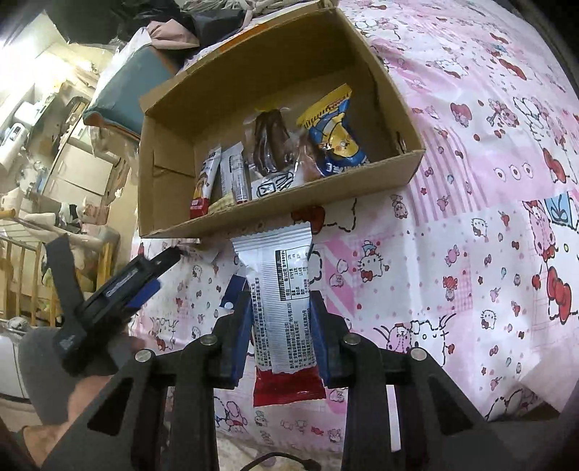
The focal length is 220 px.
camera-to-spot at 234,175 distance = 269mm
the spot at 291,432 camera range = 168mm
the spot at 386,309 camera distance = 173mm
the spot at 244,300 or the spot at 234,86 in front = The spot at 244,300
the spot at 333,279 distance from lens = 207mm
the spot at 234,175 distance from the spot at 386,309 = 228mm
